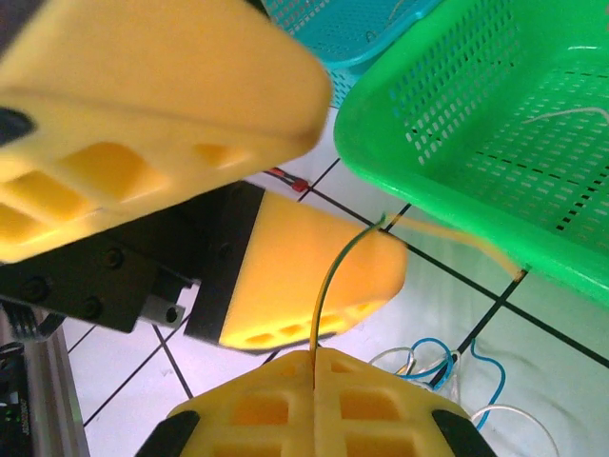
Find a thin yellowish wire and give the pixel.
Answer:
[324,287]

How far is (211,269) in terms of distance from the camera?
0.132m

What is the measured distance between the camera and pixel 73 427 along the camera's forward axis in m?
0.335

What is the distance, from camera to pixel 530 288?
228mm

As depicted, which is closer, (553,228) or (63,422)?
(553,228)

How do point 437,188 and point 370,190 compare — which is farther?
point 370,190

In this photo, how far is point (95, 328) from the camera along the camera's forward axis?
1.322ft

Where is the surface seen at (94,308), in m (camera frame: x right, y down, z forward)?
(-0.060, 0.022, 0.108)

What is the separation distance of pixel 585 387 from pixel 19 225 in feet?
0.799

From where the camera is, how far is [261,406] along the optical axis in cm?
7.2

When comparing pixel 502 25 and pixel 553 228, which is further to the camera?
pixel 502 25

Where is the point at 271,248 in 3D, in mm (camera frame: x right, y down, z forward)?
(-11, 5, 125)

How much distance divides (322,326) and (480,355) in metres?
0.147

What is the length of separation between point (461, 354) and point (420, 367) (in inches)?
1.03

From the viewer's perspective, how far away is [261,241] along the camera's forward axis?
12.9cm

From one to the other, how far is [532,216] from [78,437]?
0.405 metres

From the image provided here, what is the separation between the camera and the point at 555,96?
292 millimetres

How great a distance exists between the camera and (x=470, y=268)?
9.90 inches
